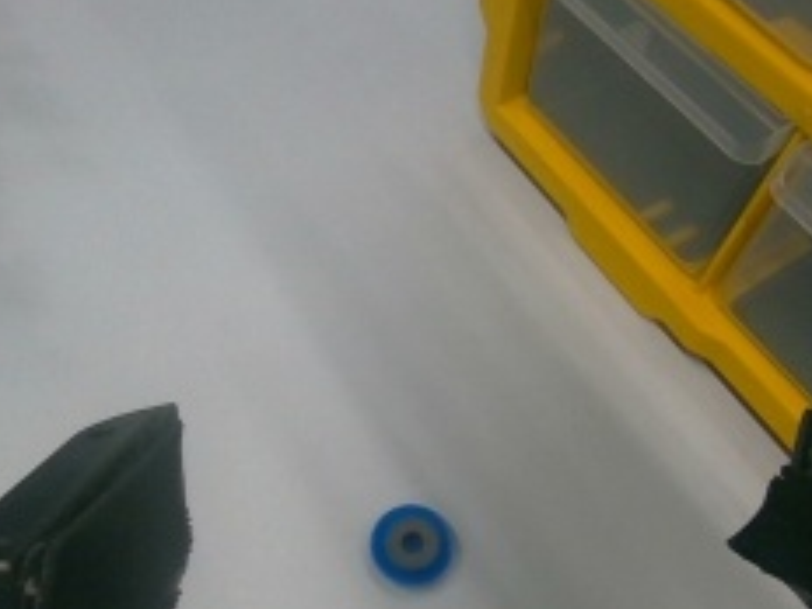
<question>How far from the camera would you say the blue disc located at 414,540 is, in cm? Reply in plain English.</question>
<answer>The depth of the blue disc located at 414,540 is 26.9 cm.</answer>
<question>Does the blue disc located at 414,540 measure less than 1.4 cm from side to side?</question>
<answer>Nope</answer>
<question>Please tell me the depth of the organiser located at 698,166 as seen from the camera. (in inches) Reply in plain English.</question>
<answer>Relative to the camera, the organiser located at 698,166 sits at a depth of 10.4 in.</answer>
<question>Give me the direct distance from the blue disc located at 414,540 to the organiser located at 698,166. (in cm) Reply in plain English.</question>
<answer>The organiser located at 698,166 lies at a distance from the blue disc located at 414,540 of about 16.4 cm.</answer>
